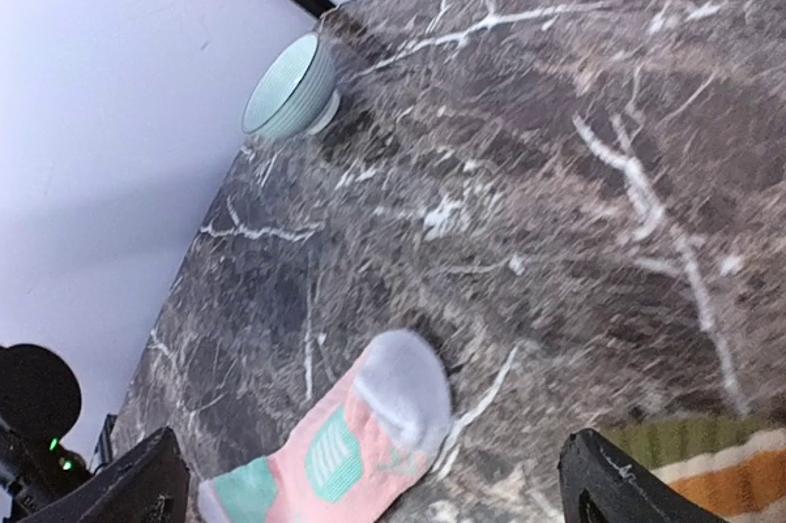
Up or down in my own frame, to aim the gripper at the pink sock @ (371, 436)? Down
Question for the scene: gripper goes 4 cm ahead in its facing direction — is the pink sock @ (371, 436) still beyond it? Yes
